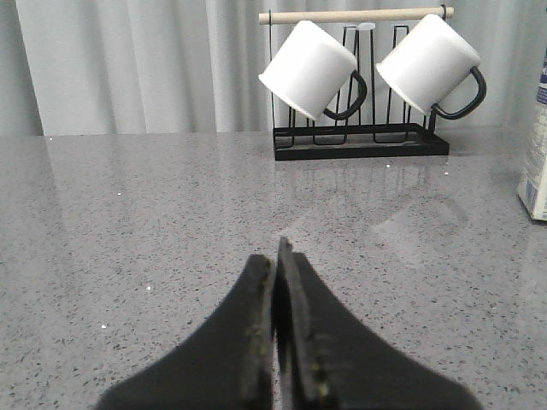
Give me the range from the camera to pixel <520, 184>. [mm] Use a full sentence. The camera is separated from pixel <520, 184> by 409 mm.
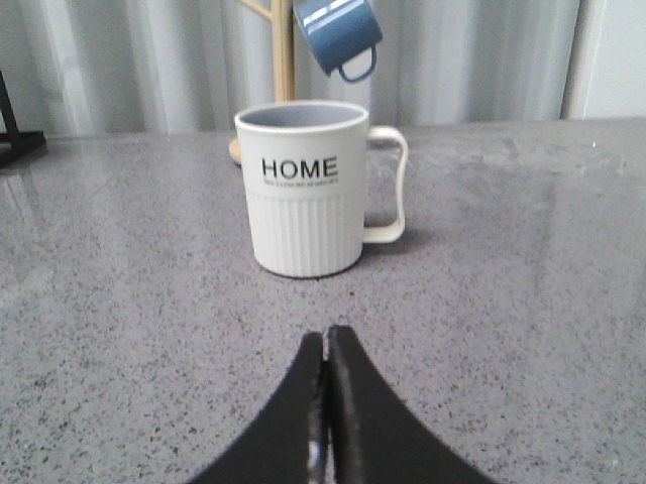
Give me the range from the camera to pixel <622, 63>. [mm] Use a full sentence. The camera is separated from pixel <622, 63> by 676 mm.
